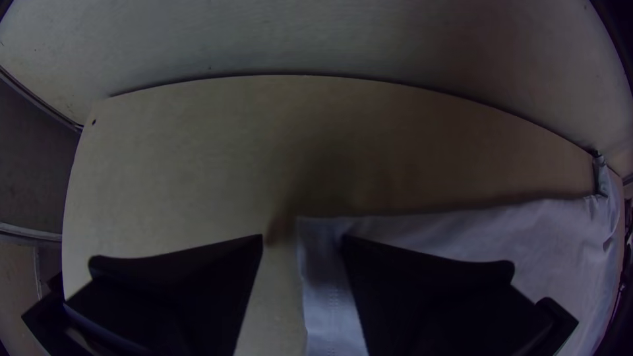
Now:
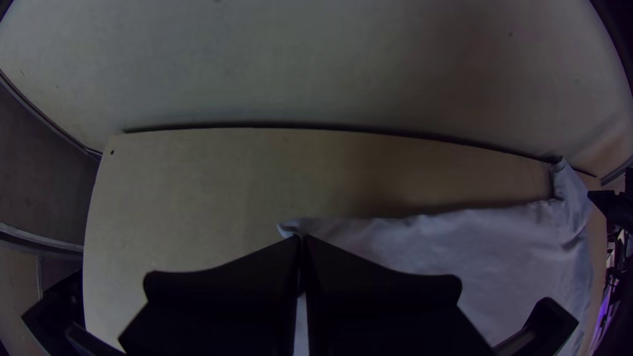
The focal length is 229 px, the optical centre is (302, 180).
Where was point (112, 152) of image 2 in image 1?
[93, 122]
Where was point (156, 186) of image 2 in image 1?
[140, 163]
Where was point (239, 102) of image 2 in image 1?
[261, 40]
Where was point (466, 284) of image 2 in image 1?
[532, 291]
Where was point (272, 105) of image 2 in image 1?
[310, 45]
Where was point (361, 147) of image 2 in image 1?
[433, 110]
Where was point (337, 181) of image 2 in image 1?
[409, 155]
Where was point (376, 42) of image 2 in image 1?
out of view
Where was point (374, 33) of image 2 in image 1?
out of view
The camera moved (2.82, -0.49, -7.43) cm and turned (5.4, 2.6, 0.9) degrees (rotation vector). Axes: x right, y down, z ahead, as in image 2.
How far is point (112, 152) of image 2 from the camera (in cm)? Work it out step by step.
Match in image 1: (93, 122)
Lens distortion: too large to triangulate
Depth ≈ 22.9 cm
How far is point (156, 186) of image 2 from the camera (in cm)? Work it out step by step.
Match in image 1: (140, 163)
Lens distortion: too large to triangulate
Depth ≈ 21.1 cm
